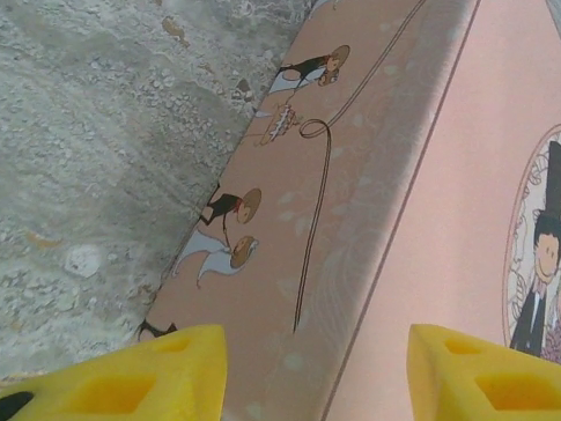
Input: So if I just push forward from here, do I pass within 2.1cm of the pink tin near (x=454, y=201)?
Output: No
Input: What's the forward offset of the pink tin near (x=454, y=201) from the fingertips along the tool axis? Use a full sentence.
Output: Measured along the approach axis, the fingertips are short of the pink tin near (x=454, y=201) by 0.04m.
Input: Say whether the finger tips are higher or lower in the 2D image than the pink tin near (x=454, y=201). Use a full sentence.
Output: The finger tips are lower in the 2D image.
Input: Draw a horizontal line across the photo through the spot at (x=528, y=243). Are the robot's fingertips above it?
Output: No.
